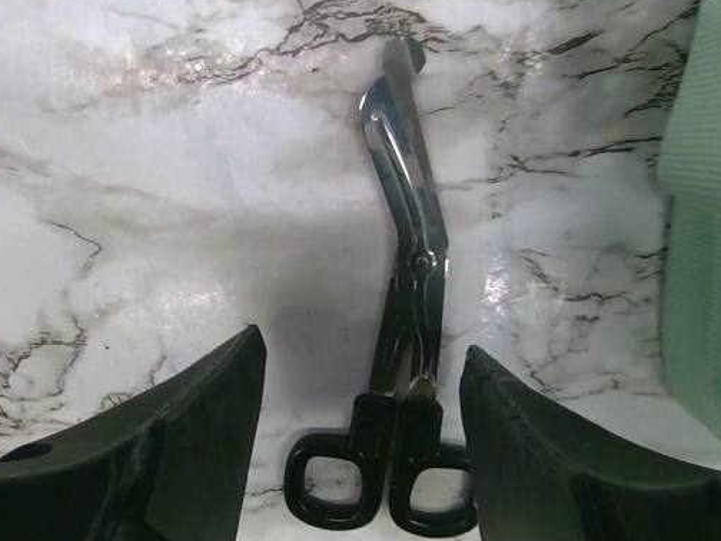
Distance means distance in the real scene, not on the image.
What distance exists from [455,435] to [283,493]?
0.058 m

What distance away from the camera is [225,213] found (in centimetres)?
15.2

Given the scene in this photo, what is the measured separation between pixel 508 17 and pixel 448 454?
0.406 feet

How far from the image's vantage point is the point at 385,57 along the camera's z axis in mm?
140

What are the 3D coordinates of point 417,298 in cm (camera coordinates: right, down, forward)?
(1.6, 0.8, 15.6)

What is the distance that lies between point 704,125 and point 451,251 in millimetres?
69

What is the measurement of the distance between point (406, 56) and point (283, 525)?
147 millimetres

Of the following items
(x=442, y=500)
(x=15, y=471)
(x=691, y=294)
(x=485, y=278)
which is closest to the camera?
(x=15, y=471)

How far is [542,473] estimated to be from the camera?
7.2 cm

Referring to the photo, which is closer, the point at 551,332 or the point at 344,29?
the point at 344,29

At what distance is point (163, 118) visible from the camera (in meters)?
0.146

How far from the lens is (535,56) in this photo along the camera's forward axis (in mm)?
140

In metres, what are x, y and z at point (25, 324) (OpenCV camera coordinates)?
(-0.097, 0.016, 0.163)

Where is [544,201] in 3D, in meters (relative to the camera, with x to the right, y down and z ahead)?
(0.050, -0.019, 0.150)

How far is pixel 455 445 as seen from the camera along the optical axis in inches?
6.74

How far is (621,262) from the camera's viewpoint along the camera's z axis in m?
0.154

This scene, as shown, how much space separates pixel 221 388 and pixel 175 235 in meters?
0.055

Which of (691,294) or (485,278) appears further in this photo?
(485,278)

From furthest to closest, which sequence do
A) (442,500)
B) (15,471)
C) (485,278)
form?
(442,500)
(485,278)
(15,471)

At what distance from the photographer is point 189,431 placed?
0.097m

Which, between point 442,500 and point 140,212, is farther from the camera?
point 442,500

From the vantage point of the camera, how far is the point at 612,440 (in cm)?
8.2

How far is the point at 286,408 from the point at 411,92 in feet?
0.319
